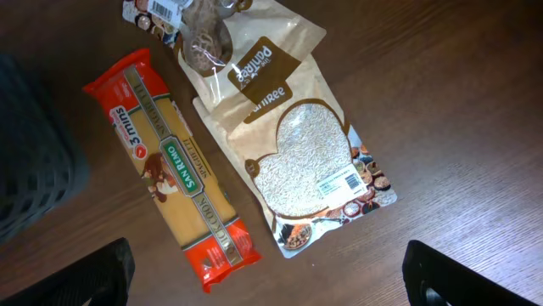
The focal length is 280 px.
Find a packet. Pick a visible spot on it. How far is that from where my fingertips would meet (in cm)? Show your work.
Where the fingertips would meet: at (268, 253), depth ~ 9.5 cm
Packet: at (129, 90), depth ~ 34.2 cm
Forward = object depth - fingertip depth = 34.2 - 9.5 = 24.7 cm
Right of the fingertips ~ -17.4 cm
Down from the fingertips ~ -11.2 cm
Distance = sqrt(forward**2 + right**2 + down**2) = sqrt(24.7**2 + (-17.4)**2 + (-11.2)**2) = 32.2 cm
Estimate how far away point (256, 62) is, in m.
0.33
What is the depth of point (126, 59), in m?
0.35
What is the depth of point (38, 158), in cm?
30.4
